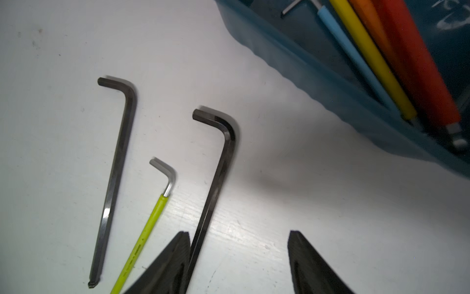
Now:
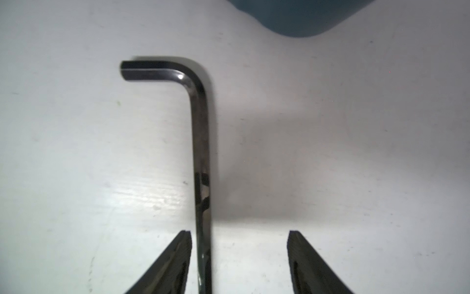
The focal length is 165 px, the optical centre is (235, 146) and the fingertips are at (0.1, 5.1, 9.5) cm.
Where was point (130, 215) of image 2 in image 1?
[247, 248]
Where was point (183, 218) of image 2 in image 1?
[284, 261]
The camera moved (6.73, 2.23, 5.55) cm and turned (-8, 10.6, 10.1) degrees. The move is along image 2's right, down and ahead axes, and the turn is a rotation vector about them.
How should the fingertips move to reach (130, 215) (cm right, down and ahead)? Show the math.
In image 1: (247, 248)
Lens distortion: small
Without the rotation = (247, 248) rotated by (8, -10.6, -10.1) degrees = (231, 217)
Disparity in x = 231 − 130 = 101 px
Pixels from centre = 231 − 235 = -4 px
Depth = (focal length × move right − pixels from centre × move ahead) ÷ disparity = (165 × 6.73 − (-4) × 5.55) ÷ 101 = (1110.45 − (-22.2)) ÷ 101 = 1132.65 ÷ 101 = 11.2 cm
Right of the camera ≈ -7.1 cm
Down from the camera ≈ 4.4 cm
From the fingertips = (right, down, depth) − fingertips = (-7.1, 4.4, 11.2) − (0.1, 5.1, 9.5) = (-7.2, -0.7, 1.7) cm
Is that point where the fingertips would close? no
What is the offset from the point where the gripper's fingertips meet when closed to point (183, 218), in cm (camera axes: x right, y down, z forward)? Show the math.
In image 1: (284, 261)
Lens distortion: small
Without the rotation = (284, 261) rotated by (8, -10.6, -10.1) degrees = (265, 219)
Disparity in x = 265 − 183 = 82 px
Pixels from centre = 265 − 235 = 30 px
Depth = (focal length × move right − pixels from centre × move ahead) ÷ disparity = (165 × 6.73 − 30 × 5.55) ÷ 82 = (1110.45 − 166.5) ÷ 82 = 943.95 ÷ 82 = 11.5 cm
Right of the camera ≈ -3.6 cm
Down from the camera ≈ 4.7 cm
From the fingertips = (right, down, depth) − fingertips = (-3.6, 4.7, 11.5) − (0.1, 5.1, 9.5) = (-3.7, -0.4, 2.0) cm
Is that point where the fingertips would close? no
